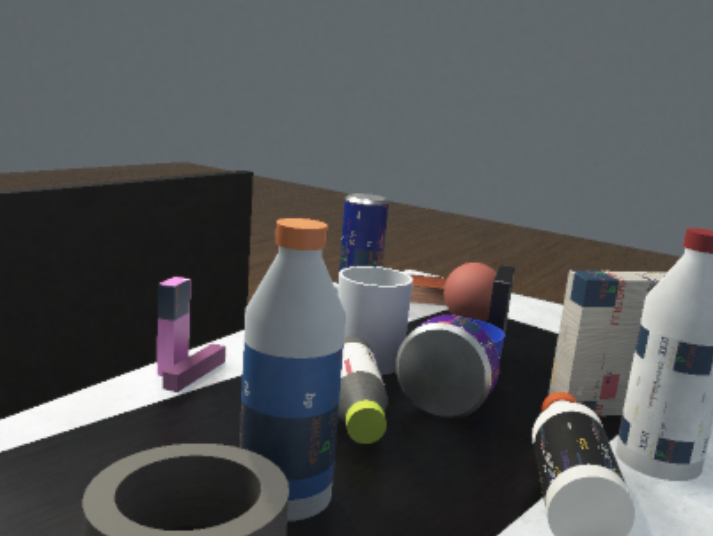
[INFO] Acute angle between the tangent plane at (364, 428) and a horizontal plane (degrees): 90
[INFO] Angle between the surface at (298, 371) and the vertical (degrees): 0
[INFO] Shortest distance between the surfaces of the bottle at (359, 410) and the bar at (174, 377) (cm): 9.9
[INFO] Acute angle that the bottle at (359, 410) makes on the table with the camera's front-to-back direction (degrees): 7
